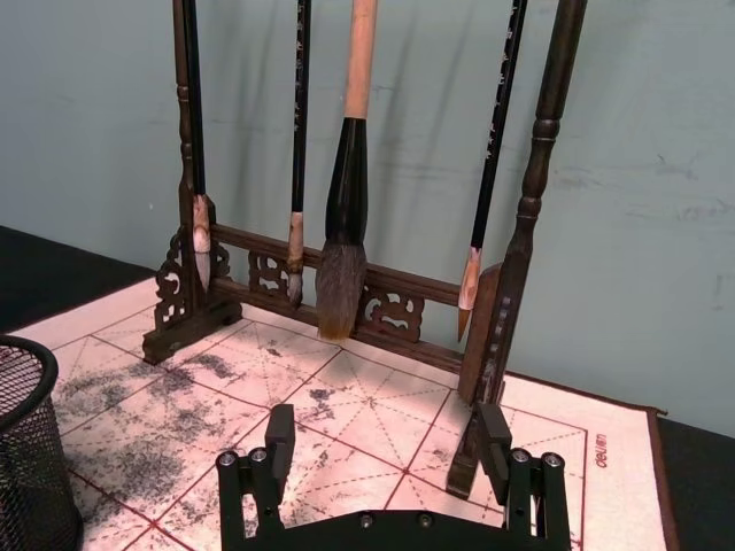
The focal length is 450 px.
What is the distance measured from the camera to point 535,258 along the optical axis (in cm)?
36.1

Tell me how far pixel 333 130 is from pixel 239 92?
0.105 m

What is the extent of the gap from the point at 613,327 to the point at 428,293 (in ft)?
0.563

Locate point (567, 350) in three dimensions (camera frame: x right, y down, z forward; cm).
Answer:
(16.8, 6.2, 37.1)

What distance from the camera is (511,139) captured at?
341mm

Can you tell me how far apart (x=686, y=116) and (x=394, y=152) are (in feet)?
0.674

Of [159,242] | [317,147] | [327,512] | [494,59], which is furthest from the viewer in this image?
[159,242]

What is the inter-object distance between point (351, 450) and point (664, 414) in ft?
0.805

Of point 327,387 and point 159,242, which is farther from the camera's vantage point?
point 159,242

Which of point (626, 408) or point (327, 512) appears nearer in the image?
point (327, 512)

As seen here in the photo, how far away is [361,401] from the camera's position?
0.334 metres

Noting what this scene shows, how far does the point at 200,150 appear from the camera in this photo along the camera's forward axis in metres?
0.322

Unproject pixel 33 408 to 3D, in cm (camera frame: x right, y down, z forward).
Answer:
(-12.6, 5.0, 17.0)

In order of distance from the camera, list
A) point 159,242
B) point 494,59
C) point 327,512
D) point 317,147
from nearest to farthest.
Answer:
1. point 327,512
2. point 494,59
3. point 317,147
4. point 159,242

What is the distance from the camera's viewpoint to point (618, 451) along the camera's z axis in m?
0.300

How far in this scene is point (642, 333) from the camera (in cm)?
34.4

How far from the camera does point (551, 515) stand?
0.118 metres

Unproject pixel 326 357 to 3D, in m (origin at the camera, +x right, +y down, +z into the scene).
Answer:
(-0.032, 0.069, 0.384)

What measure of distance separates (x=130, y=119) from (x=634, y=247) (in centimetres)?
50.3

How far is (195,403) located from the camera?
0.319 m

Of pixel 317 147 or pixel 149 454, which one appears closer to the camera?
pixel 149 454

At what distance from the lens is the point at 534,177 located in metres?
0.234

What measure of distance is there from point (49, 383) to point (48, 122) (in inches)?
19.39
